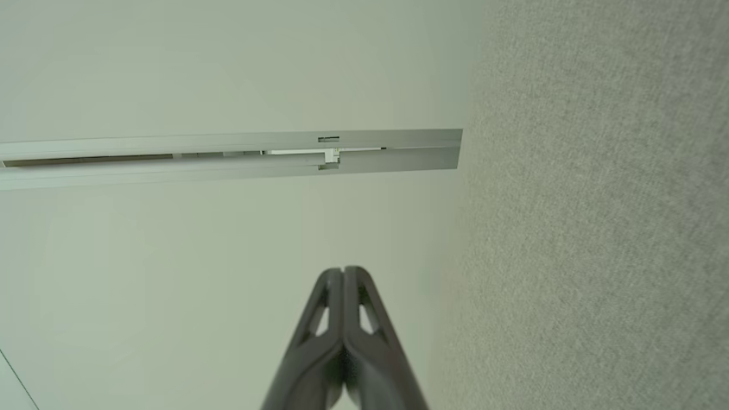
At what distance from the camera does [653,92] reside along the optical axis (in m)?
0.176

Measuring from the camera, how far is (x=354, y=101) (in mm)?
703

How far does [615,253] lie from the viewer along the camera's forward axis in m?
0.194

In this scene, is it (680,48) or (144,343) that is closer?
(680,48)

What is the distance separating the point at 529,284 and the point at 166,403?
107.3cm

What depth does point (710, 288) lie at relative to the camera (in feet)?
0.490

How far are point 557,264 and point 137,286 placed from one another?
2.751ft

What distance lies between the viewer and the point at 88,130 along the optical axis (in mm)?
676

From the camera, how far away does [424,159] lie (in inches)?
30.47

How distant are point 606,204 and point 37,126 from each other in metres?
0.800

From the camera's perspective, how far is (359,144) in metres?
0.740

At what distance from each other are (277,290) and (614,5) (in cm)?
78.6

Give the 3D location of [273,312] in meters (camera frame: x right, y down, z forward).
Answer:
(-0.198, 0.234, 0.906)

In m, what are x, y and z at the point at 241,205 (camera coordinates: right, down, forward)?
(-0.226, 0.000, 0.778)

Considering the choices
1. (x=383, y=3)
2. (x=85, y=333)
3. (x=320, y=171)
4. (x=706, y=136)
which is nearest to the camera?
(x=706, y=136)

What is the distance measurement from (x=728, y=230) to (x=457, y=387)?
1.003ft

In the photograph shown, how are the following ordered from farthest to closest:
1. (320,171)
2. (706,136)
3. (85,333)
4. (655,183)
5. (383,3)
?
(85,333) → (320,171) → (383,3) → (655,183) → (706,136)

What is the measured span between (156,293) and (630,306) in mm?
872

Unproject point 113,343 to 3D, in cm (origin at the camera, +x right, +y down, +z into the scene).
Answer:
(-57.1, 31.4, 90.3)

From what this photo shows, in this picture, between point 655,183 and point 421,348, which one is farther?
point 421,348

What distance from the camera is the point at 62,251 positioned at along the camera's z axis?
780 millimetres

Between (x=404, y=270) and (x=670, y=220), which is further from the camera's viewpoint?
(x=404, y=270)

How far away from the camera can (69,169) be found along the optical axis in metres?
0.702
